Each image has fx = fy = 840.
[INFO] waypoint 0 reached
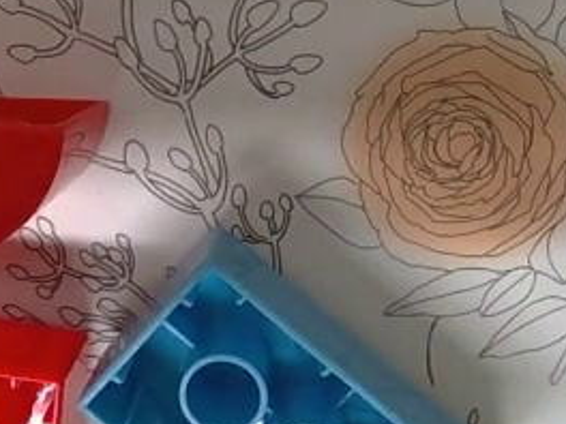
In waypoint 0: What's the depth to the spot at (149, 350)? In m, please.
0.137 m

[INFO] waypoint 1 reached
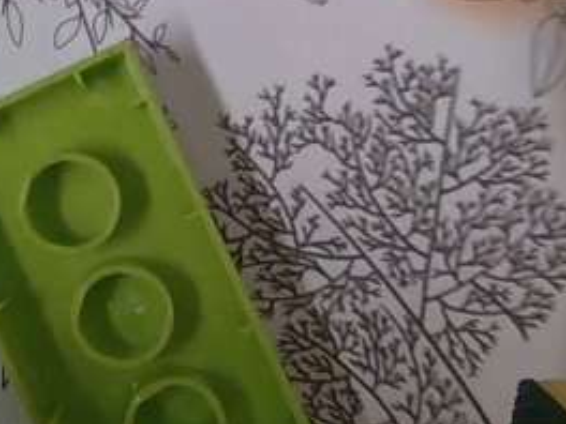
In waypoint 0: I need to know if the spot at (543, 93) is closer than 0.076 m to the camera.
nope

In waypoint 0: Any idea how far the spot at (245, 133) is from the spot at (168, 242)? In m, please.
0.023 m

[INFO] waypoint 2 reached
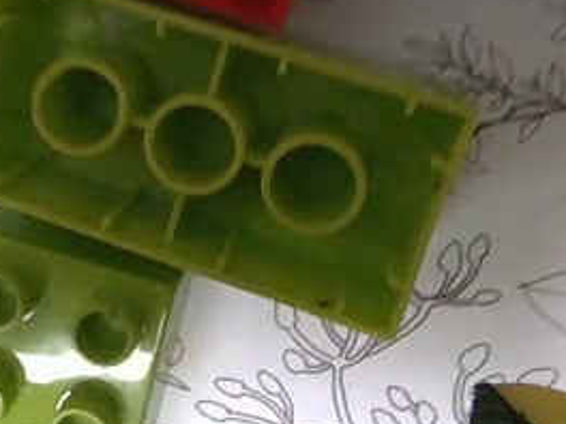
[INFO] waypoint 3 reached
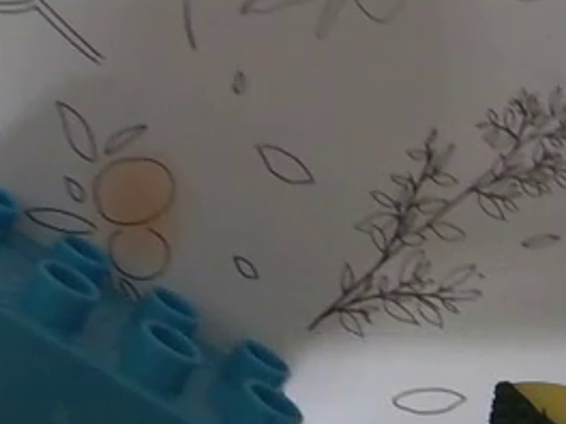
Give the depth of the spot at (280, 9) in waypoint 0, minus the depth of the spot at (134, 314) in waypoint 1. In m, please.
0.026 m

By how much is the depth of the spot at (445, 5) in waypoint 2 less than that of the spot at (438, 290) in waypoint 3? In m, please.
0.021 m

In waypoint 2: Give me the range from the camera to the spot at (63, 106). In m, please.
0.110 m

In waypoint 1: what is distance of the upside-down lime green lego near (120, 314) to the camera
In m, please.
0.110 m

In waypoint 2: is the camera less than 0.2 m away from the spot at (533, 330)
yep

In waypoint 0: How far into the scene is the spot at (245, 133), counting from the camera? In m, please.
0.141 m

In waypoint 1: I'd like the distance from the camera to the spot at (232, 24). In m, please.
0.119 m

